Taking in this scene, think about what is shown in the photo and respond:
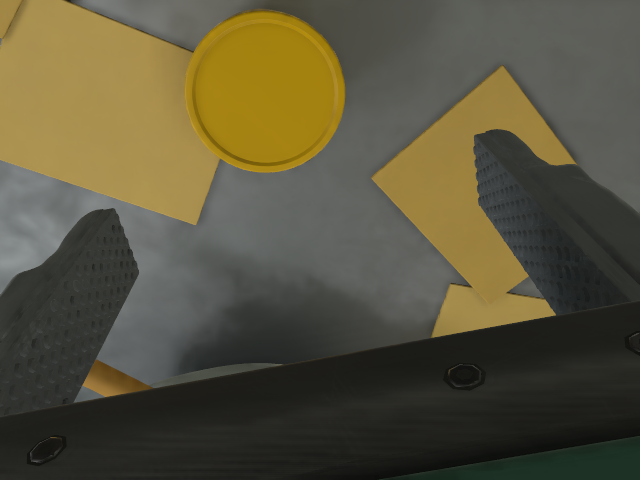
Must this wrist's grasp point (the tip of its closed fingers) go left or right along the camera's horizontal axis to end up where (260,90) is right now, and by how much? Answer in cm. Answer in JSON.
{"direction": "left", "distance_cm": 3.2}

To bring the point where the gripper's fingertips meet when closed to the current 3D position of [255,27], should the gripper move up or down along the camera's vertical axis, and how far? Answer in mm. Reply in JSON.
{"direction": "up", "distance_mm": 121}

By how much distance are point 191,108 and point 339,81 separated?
97 mm

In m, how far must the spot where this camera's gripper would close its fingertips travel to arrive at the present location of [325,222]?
0.345

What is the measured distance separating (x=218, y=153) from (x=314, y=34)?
9.9 cm

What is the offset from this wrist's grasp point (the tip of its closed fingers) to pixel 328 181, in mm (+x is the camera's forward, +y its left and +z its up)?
(327, -14, 40)

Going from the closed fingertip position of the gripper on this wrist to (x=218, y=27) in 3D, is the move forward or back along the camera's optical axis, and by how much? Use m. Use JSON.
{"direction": "forward", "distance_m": 0.178}

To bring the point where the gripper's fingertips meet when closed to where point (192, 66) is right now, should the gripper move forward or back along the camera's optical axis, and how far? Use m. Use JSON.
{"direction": "forward", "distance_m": 0.186}

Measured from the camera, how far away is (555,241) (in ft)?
0.391

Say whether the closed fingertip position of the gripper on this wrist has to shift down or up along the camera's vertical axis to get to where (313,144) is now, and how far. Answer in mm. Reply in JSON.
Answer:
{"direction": "up", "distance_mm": 55}

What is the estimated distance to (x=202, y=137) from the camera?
1.283 ft

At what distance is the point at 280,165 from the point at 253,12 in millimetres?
99

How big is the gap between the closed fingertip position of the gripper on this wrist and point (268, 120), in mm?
221

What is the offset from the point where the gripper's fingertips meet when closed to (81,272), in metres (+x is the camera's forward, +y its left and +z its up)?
(-0.033, 0.055, -0.019)

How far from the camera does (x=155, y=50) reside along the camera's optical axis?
45.2 cm

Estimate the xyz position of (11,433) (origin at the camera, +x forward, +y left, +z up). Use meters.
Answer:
(0.075, 0.039, -0.025)

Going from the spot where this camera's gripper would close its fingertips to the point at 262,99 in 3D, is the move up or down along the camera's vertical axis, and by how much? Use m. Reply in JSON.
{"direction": "up", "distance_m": 0.081}

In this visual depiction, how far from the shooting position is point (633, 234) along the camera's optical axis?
0.108 metres

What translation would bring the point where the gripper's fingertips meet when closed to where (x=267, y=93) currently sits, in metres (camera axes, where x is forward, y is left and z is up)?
(0.200, 0.028, 0.085)

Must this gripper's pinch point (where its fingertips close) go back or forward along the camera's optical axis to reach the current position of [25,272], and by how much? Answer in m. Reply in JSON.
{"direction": "back", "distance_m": 0.036}
